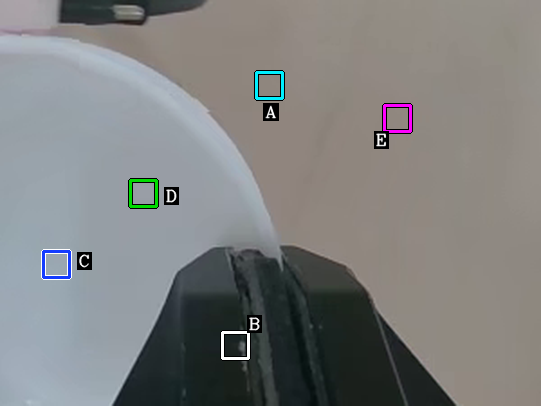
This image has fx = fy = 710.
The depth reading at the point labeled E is 37.4 cm.
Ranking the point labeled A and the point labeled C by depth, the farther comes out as the point labeled A.
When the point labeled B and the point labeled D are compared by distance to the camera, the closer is the point labeled B.
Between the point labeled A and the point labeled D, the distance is 22.7 cm.
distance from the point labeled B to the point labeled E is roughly 31.9 cm
